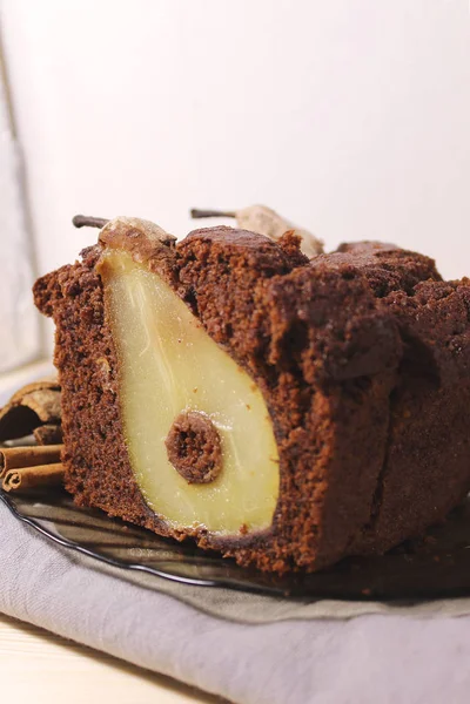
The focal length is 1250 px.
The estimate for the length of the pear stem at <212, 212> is 2 cm.
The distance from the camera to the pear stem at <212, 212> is 50 cm.
